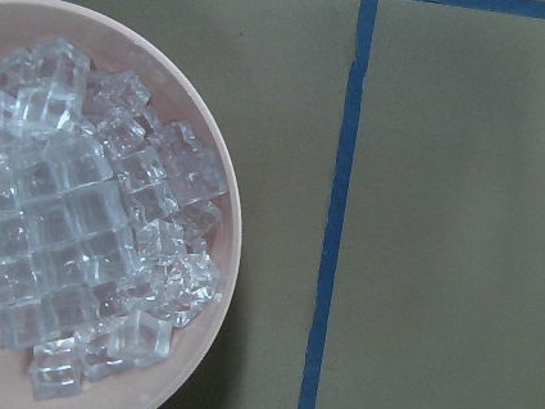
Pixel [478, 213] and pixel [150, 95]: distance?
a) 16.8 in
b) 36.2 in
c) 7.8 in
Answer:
c) 7.8 in
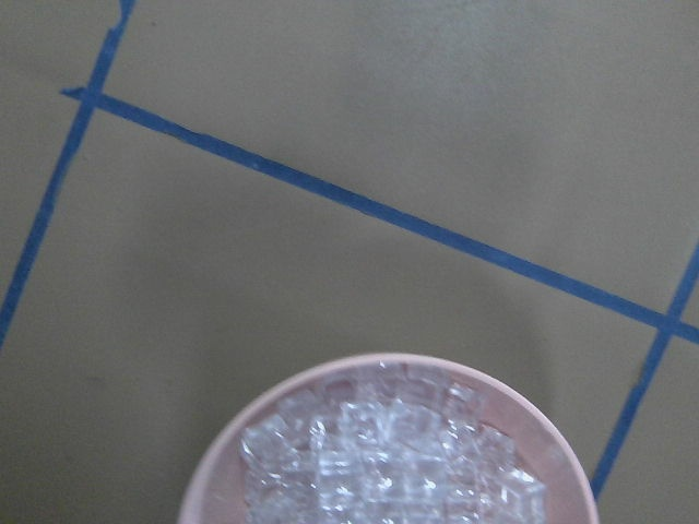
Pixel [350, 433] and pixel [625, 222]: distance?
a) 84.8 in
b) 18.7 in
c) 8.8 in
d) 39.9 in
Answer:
c) 8.8 in
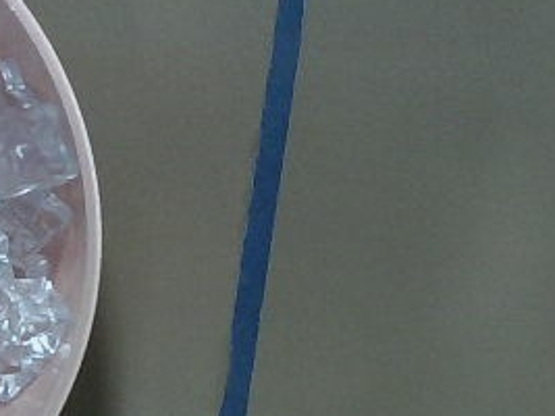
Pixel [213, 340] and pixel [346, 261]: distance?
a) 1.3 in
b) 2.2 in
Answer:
b) 2.2 in
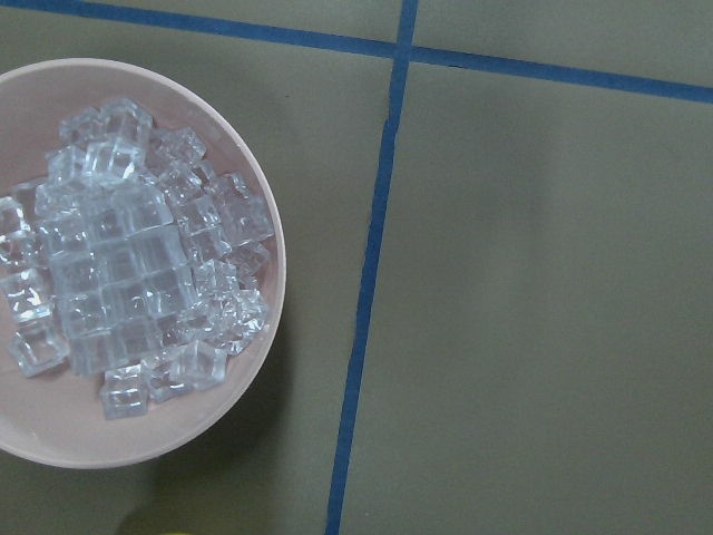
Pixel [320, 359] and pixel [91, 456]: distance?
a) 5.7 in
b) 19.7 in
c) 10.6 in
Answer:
a) 5.7 in
